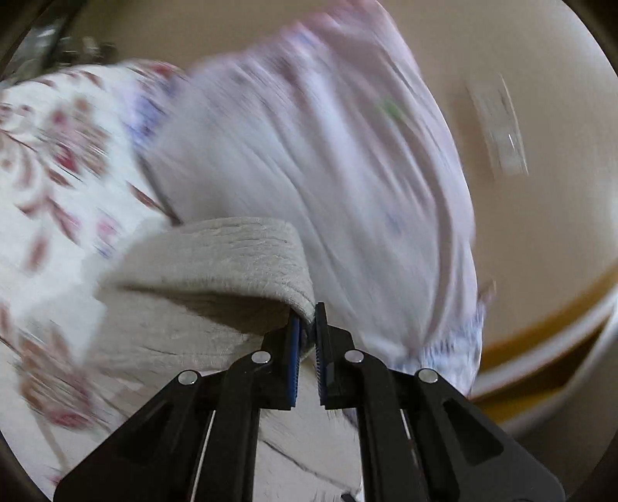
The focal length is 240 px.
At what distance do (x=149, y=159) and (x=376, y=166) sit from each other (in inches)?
7.91

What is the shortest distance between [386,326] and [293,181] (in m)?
0.20

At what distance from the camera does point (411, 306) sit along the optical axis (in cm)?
25.3

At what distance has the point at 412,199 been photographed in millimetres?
206

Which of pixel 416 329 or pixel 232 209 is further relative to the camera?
pixel 416 329

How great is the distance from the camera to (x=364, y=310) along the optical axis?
25.4 centimetres

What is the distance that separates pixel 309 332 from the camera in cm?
9.7

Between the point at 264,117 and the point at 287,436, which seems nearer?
the point at 264,117

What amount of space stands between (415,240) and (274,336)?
0.622 ft

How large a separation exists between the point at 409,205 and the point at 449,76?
10.44 inches

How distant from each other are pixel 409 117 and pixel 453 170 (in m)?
0.08

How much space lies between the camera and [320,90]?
15.9 cm

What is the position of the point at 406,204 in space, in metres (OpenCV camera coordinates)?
(0.094, -0.045, 0.207)

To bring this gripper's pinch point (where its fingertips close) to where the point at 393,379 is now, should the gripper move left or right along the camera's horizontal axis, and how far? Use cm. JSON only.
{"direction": "right", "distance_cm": 2.5}

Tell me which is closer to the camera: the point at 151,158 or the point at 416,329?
the point at 151,158

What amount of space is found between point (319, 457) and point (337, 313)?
0.27 metres

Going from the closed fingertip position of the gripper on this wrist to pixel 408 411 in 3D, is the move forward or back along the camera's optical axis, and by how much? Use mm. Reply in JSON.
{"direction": "back", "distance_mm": 75}

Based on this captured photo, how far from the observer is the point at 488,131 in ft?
0.89

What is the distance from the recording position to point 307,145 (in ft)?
0.59

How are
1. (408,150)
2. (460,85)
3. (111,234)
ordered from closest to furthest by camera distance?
(111,234)
(408,150)
(460,85)

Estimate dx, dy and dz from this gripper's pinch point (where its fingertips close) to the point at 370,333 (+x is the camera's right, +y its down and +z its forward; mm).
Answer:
(79, 65, 143)

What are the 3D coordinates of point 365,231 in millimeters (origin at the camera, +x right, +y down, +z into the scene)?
(53, -19, 211)

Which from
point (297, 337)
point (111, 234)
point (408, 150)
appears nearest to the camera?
point (297, 337)

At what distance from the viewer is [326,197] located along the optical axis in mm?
196

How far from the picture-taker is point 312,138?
180 mm

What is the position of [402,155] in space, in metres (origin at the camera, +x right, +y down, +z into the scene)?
(0.085, -0.086, 0.188)

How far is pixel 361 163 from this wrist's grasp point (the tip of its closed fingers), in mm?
136
